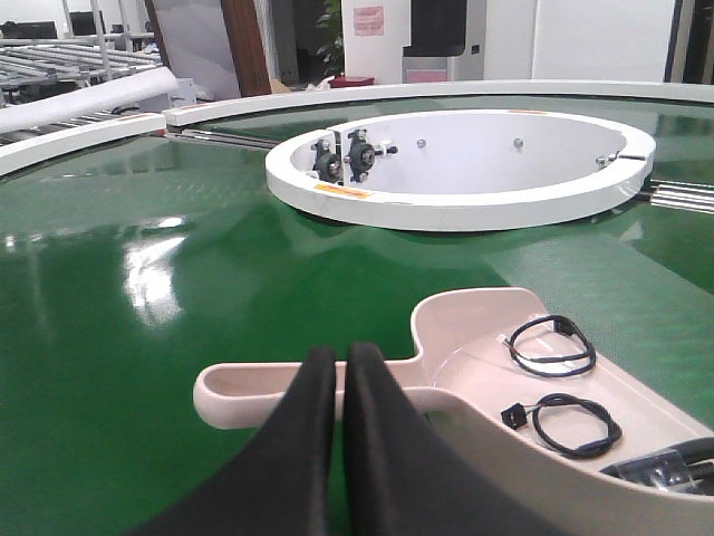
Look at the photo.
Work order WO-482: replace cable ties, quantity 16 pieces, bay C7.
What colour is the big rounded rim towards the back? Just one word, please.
White
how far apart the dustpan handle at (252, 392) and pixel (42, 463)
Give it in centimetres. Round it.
approx. 17 cm
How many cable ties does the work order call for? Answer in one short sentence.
The work order calls for 16 pieces.
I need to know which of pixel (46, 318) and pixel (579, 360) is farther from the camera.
pixel (46, 318)
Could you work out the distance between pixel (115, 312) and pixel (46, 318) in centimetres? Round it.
approx. 6 cm
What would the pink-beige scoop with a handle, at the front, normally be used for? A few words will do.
Collecting swept-up dirt
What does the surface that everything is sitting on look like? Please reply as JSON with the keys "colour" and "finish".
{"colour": "green", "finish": "shiny"}
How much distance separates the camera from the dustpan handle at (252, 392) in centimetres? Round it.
approx. 26 cm
